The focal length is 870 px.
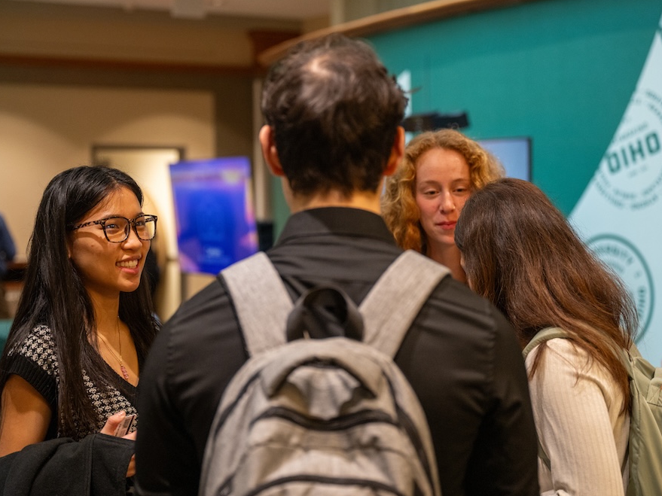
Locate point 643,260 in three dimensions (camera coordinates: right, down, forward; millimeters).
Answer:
(1577, 61, 4372)

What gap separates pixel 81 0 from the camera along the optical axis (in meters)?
8.86

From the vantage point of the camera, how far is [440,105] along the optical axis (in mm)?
5556

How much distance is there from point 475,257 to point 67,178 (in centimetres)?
95

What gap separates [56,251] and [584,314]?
44.5 inches

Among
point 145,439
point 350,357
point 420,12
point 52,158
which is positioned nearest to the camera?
point 350,357

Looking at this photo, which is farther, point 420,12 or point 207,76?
point 207,76

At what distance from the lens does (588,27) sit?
459cm

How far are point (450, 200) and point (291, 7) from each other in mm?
7352

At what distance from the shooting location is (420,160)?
2621mm

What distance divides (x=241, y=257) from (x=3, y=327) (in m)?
2.21

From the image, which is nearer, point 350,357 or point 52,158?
point 350,357

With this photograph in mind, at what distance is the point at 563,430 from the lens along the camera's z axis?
1.48 m

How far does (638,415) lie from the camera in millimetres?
1558

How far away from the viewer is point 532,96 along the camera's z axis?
196 inches

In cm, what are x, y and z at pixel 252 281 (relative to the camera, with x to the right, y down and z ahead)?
(-9, 4, 102)

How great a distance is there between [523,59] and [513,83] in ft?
0.52

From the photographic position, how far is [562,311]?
5.17ft

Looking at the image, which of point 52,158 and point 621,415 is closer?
point 621,415

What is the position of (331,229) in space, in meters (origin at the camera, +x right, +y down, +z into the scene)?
(0.00, -0.02, 1.06)

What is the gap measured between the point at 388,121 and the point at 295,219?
0.17m

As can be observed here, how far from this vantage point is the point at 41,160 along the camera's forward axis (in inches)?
377

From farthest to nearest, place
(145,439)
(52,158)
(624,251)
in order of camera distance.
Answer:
(52,158), (624,251), (145,439)
